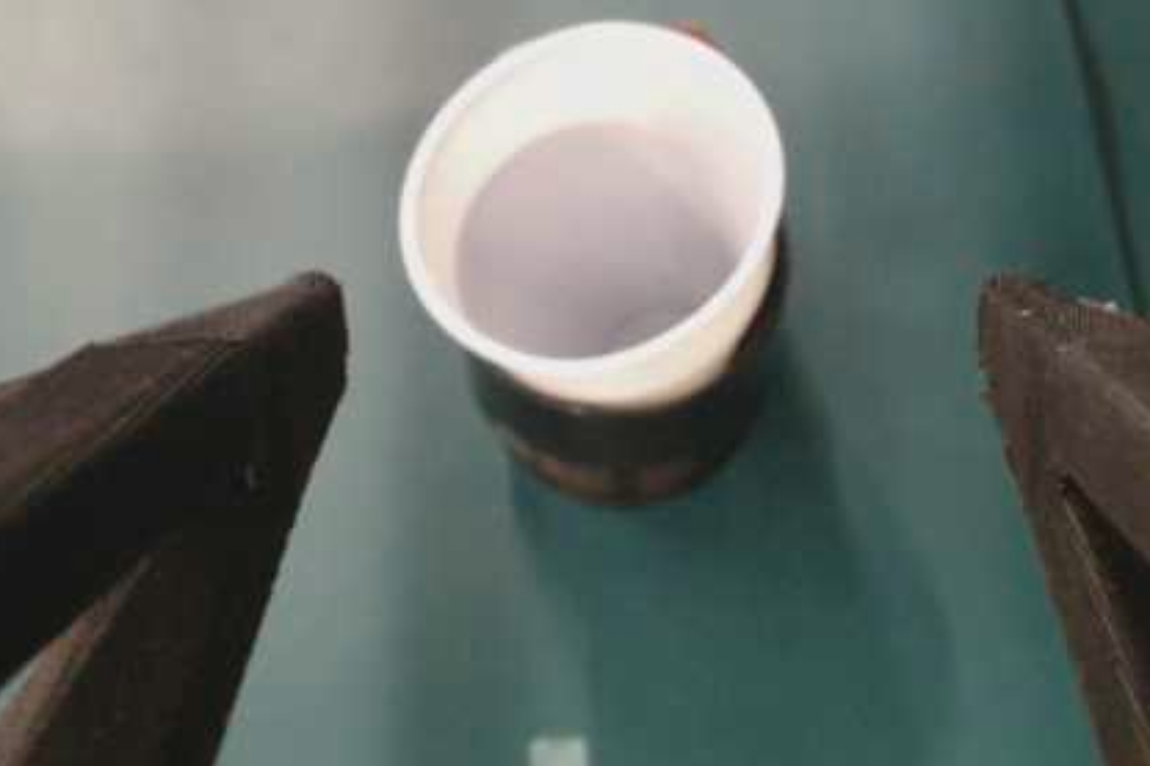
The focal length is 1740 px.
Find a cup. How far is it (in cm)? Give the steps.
Position in the image: (590, 225)
Edge pixels: (591, 23), (591, 496)
Apparent size = 496 − 23 = 473 px
True size ≈ 10.7 cm
Depth = focal length × true size ÷ apparent size = 1740 × 10.7 ÷ 473 = 39.4 cm
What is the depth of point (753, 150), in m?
0.347
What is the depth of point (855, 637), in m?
0.394
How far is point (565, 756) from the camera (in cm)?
37.9
